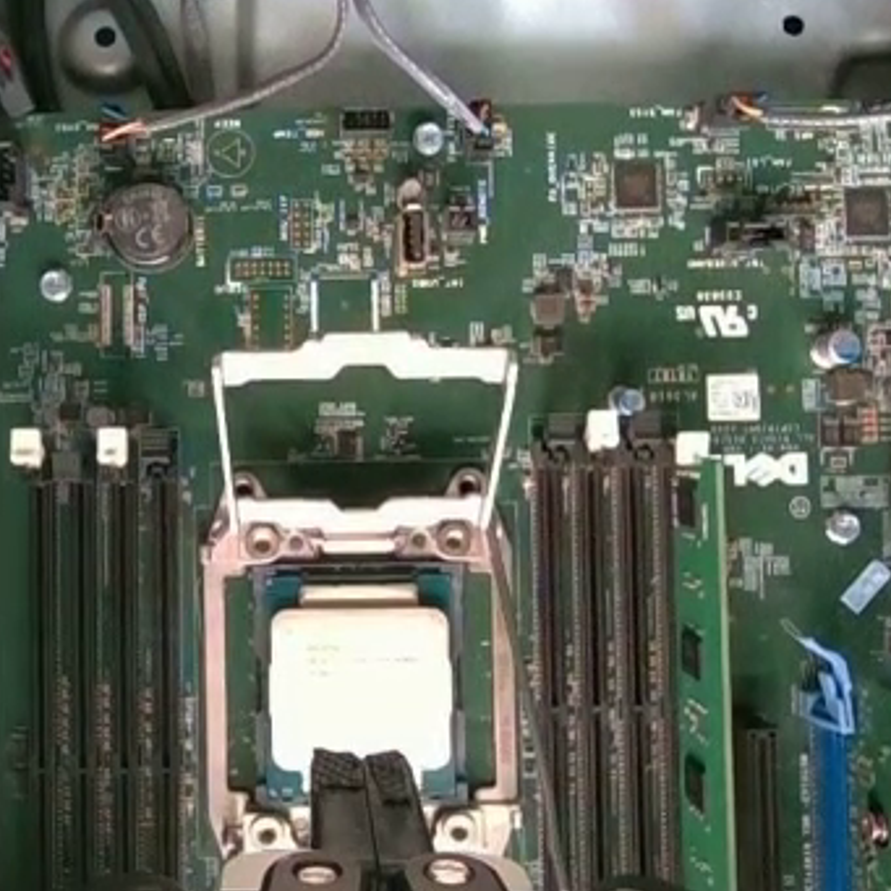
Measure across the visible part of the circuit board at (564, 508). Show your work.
Physical size ~ 18.7 cm
Edge pixels: (564, 108), (564, 866)
Size in pixels = 866 - 108 = 758 px
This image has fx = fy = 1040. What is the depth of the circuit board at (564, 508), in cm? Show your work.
Depth = focal length * physical size / size in pixels = 1040 * 18.7 / 758 = 25.7 cm
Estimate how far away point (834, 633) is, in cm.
25.3
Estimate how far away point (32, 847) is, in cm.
25.3
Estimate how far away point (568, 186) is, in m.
0.260
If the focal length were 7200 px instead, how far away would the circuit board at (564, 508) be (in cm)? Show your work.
Depth = focal length * physical size / size in pixels = 7200 * 18.7 / 758 = 177.6 cm
